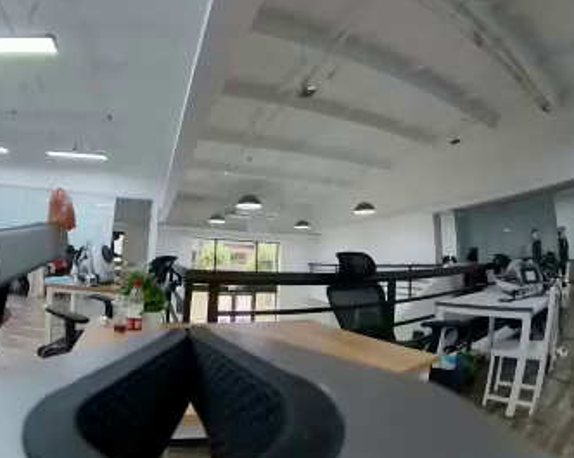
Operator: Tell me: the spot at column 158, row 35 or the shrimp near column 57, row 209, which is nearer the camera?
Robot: The shrimp near column 57, row 209
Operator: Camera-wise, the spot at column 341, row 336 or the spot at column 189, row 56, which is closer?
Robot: The spot at column 341, row 336
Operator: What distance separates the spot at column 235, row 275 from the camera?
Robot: 1.49 m
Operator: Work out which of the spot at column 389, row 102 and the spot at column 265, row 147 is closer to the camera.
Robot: The spot at column 389, row 102
